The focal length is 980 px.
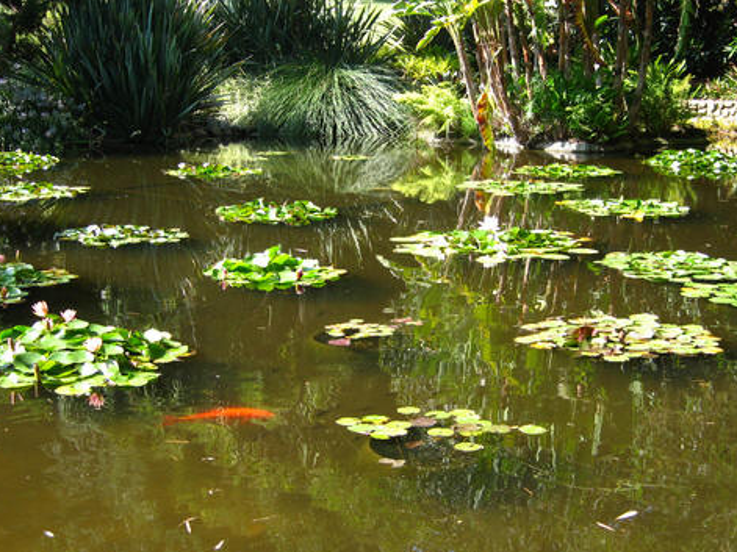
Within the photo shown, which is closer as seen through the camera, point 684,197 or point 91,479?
point 91,479

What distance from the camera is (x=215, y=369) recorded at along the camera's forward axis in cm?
393

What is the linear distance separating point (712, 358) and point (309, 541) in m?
2.15

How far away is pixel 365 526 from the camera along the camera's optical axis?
8.69 feet

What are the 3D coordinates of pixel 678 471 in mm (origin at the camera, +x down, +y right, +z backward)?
(602, 953, -2951)

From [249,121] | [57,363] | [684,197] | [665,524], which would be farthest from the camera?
[249,121]

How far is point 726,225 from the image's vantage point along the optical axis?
6974 mm

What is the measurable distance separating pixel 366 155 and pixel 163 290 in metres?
6.77

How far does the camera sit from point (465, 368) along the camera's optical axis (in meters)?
3.92

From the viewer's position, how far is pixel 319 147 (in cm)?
1242

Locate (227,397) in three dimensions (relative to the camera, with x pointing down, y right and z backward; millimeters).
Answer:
(446, -511, -3616)

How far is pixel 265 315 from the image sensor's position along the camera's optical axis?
186 inches

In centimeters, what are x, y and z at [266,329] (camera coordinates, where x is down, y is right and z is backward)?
(24, -46, -449)

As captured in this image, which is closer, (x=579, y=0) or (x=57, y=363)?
(x=57, y=363)

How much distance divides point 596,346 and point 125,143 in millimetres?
9112

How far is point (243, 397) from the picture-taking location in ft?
11.9

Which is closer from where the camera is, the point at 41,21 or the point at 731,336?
the point at 731,336

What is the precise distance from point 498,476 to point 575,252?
11.0 ft

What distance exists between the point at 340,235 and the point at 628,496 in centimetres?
417

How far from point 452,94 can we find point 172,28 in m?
3.74

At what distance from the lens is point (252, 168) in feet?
33.3

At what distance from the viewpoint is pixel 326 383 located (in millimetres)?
3748

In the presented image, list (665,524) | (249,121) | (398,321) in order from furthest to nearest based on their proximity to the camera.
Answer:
1. (249,121)
2. (398,321)
3. (665,524)
